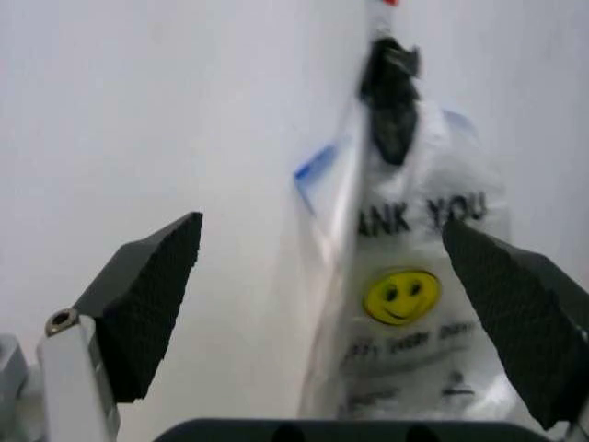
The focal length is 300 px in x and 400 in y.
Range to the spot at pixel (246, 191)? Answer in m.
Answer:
0.382m
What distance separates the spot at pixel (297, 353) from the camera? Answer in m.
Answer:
0.429m
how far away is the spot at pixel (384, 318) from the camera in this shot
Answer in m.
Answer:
0.414m
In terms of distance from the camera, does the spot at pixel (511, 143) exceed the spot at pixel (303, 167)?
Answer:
yes
